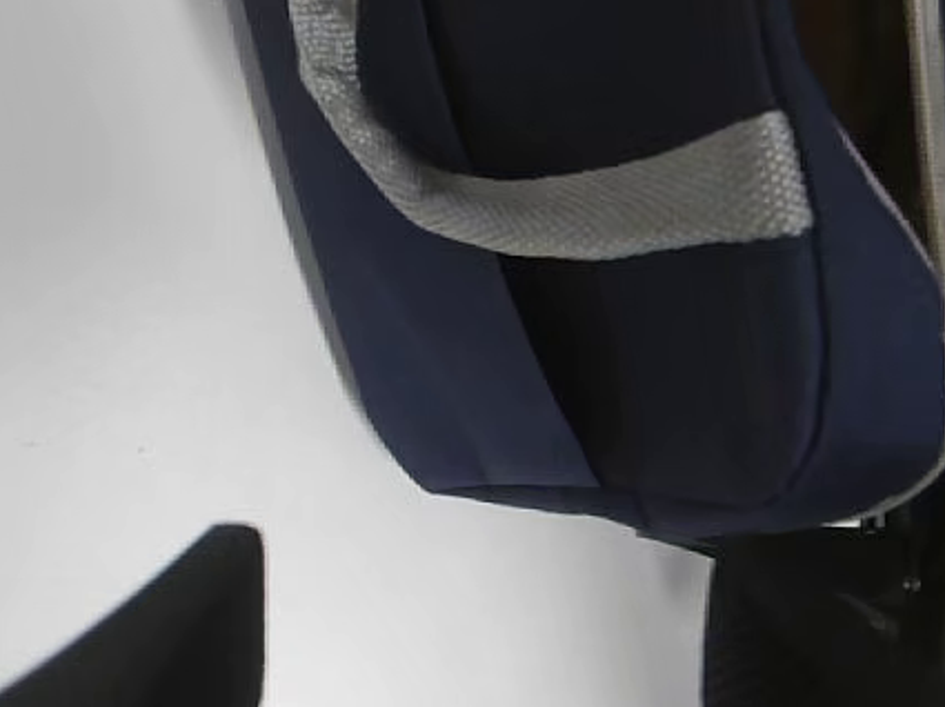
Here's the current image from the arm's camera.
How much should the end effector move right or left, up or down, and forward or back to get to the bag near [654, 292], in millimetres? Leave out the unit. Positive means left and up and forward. (-30, +10, +88)
